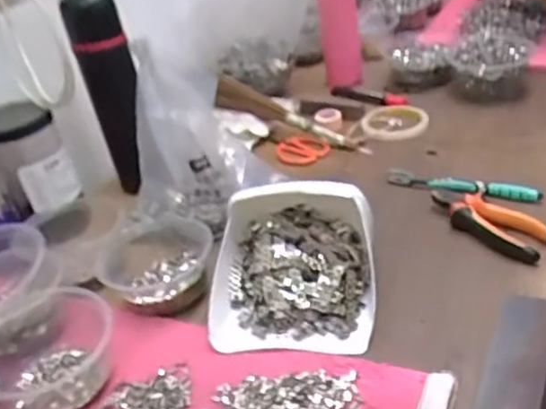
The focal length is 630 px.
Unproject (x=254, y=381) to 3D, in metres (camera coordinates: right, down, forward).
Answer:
(-0.015, 0.147, 0.517)

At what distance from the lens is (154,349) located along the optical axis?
1.895 feet

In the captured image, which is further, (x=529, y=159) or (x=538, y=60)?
(x=538, y=60)

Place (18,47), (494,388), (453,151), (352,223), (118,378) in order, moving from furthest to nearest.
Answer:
(453,151), (18,47), (352,223), (118,378), (494,388)

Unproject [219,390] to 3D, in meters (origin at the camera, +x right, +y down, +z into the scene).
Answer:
(-0.044, 0.154, 0.518)

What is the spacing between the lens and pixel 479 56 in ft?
3.19

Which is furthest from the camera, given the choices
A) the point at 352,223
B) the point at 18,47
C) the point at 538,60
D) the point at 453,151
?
the point at 538,60

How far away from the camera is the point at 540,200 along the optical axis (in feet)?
2.26

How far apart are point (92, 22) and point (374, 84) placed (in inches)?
19.78

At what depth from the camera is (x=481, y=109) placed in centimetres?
94.1

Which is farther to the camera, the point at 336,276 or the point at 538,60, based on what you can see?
the point at 538,60

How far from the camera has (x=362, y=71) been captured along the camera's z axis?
3.631 ft

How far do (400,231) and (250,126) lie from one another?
0.33 metres

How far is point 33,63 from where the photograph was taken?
74.7 cm

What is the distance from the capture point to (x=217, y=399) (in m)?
0.51

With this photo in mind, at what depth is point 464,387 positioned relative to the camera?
48.9 centimetres

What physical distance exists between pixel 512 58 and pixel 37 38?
0.65 meters

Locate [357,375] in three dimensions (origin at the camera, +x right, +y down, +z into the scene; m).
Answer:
(0.070, 0.141, 0.505)

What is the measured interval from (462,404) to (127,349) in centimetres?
29.7

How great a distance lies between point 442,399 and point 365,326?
11.0cm

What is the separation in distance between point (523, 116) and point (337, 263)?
523 mm

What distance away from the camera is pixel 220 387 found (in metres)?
0.52
